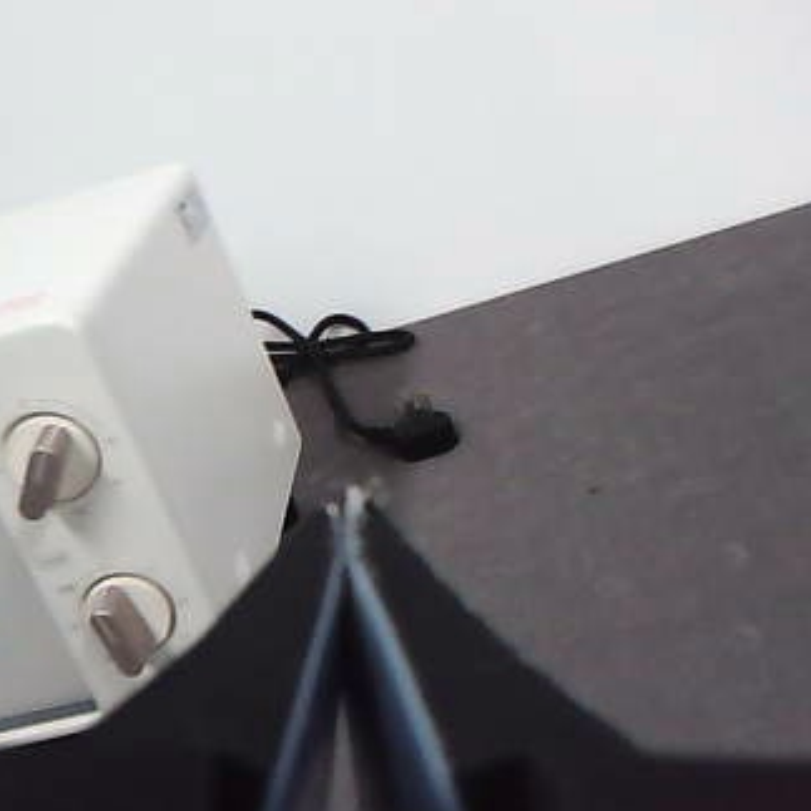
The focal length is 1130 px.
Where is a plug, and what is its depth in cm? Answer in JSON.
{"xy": [425, 430], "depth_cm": 65.0}
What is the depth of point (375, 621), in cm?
10.0
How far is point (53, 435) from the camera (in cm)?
41.4
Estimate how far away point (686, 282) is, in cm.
74.8
